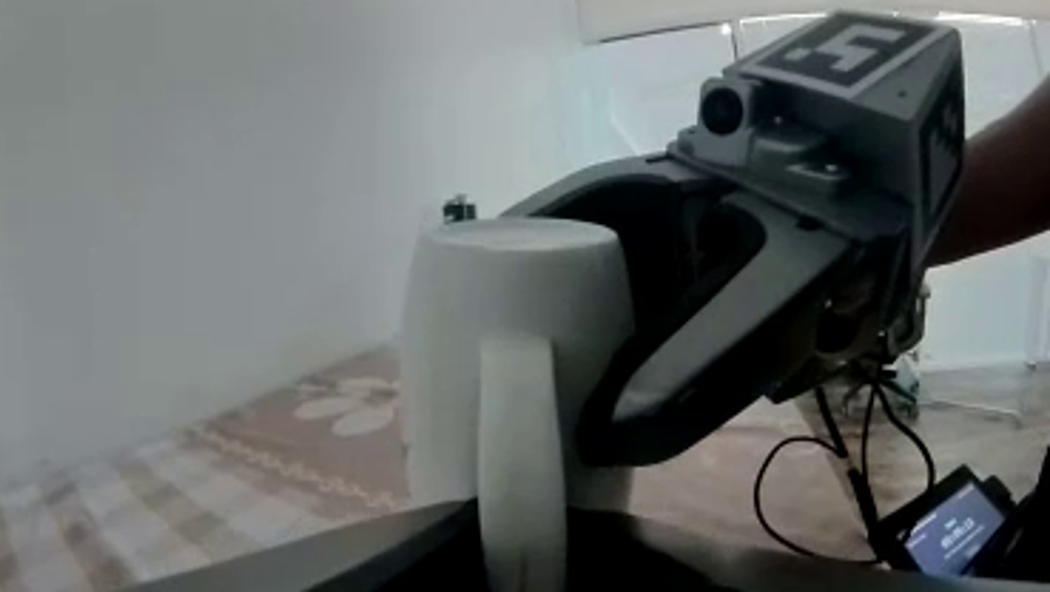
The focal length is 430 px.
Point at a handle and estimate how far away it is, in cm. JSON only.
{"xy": [519, 459], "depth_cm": 8.6}
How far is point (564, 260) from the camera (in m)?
0.10
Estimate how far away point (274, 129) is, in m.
0.53
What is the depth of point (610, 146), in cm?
281.0
